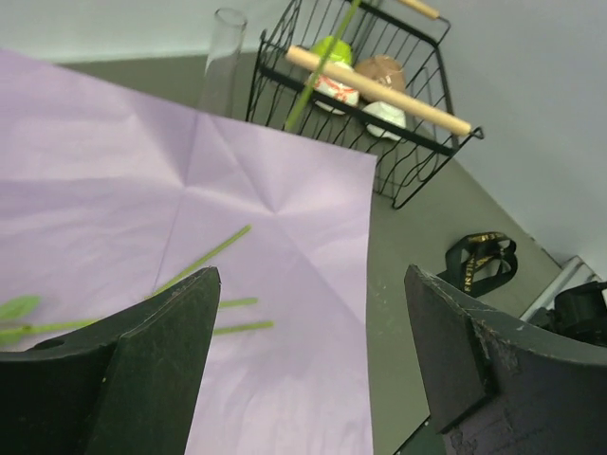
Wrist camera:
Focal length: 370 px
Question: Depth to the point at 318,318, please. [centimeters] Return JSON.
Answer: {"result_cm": 46.8}

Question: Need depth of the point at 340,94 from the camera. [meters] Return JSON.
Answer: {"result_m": 0.691}

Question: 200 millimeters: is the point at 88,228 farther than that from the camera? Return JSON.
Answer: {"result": true}

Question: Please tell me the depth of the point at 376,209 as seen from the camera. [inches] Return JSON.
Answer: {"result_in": 24.6}

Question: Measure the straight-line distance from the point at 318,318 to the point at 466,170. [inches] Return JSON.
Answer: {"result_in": 20.6}

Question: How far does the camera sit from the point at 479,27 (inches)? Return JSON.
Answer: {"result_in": 29.1}

